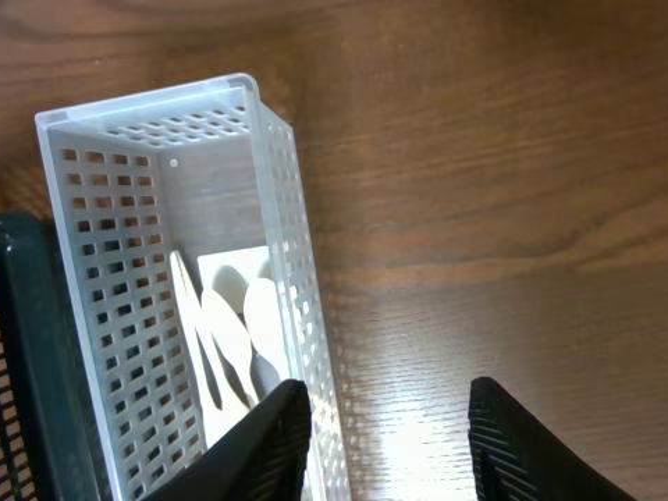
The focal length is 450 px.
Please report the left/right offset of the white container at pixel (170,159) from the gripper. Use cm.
Left 15.1 cm

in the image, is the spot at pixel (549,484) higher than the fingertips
No

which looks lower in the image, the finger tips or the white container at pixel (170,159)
The finger tips

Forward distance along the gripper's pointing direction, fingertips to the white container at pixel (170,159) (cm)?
24.3 cm

